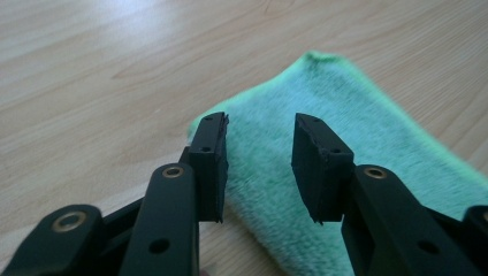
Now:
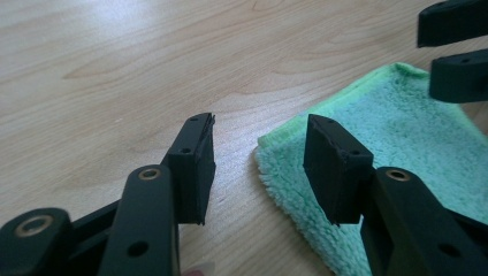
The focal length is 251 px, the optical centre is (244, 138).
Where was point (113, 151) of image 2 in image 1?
[154, 135]
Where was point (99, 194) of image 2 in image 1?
[146, 168]
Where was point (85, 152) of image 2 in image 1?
[133, 136]
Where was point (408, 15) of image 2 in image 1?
[409, 11]
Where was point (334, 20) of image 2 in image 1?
[339, 18]
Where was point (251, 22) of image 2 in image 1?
[264, 24]
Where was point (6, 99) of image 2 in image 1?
[72, 96]
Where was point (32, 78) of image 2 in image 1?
[89, 79]
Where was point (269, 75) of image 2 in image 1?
[281, 70]
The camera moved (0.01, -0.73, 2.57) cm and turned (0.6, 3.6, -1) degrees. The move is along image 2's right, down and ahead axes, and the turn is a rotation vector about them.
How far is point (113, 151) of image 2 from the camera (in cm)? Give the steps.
Match in image 1: (154, 135)
Lens distortion: small
With the camera's turn undone = (154, 135) rotated by (-0.6, -3.6, 1) degrees = (136, 136)
Shift in x = 136 - 113 = 23 px
Pixels from centre = 136 - 244 = -108 px
Depth = (focal length * move right - pixels from centre * move ahead) / shift = (251 * 0.01 - (-108) * 2.57) / 23 = (2.51 - (-277.56)) / 23 = 280.07 / 23 = 12.2 cm
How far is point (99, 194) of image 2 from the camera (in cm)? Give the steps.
Match in image 1: (146, 168)
Lens distortion: small
With the camera's turn undone = (146, 168) rotated by (-0.6, -3.6, 1) degrees = (127, 170)
Shift in x = 127 - 99 = 28 px
Pixels from centre = 127 - 244 = -117 px
Depth = (focal length * move right - pixels from centre * move ahead) / shift = (251 * 0.01 - (-117) * 2.57) / 28 = (2.51 - (-300.69)) / 28 = 303.2 / 28 = 10.8 cm
